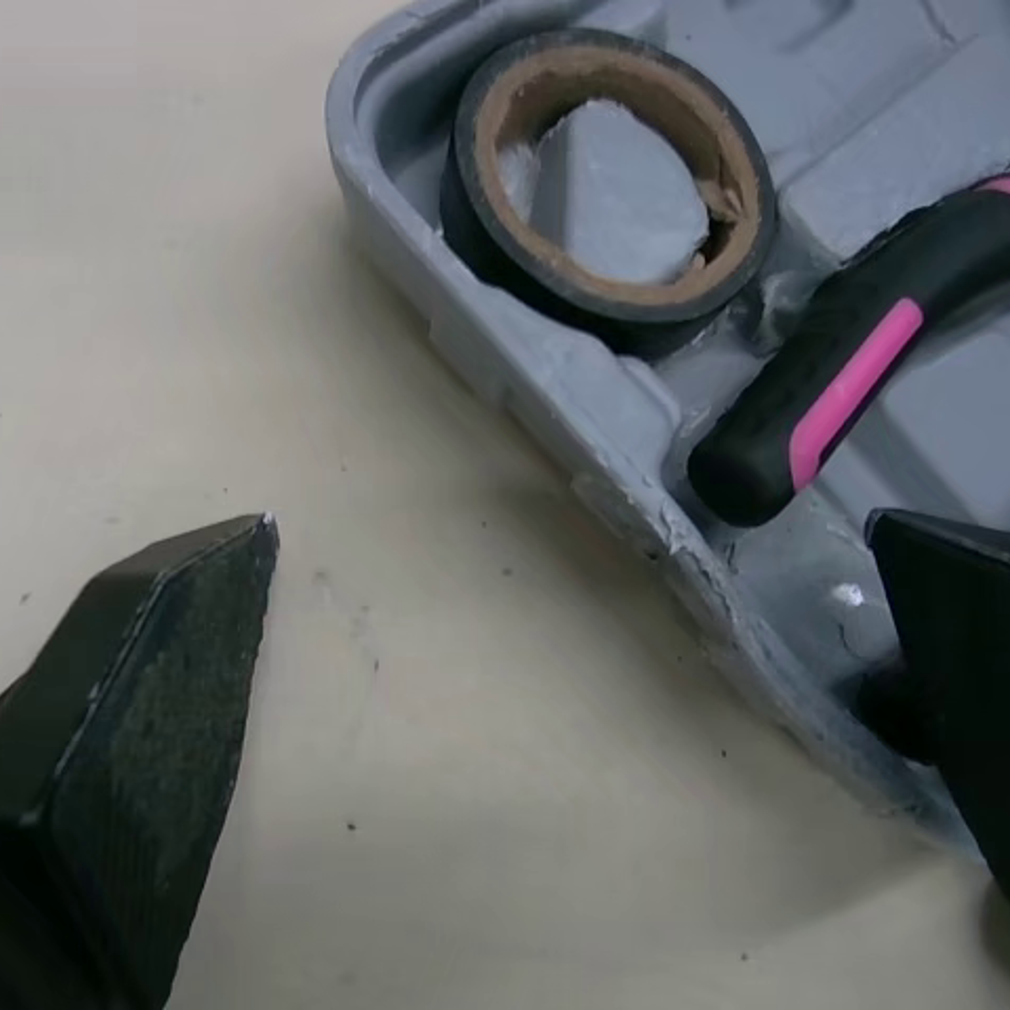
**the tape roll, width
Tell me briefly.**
I'd estimate 4.4 cm.

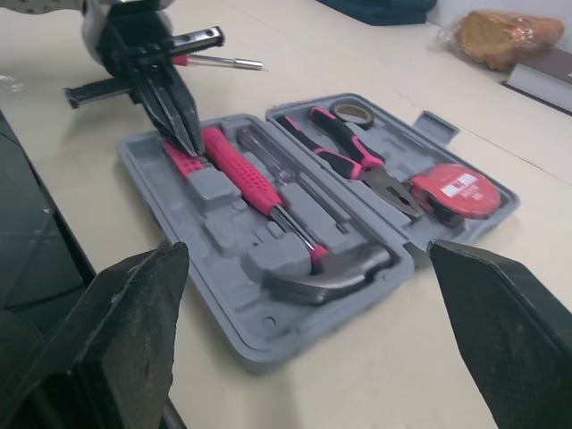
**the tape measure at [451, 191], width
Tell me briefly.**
I'd estimate 5.6 cm.

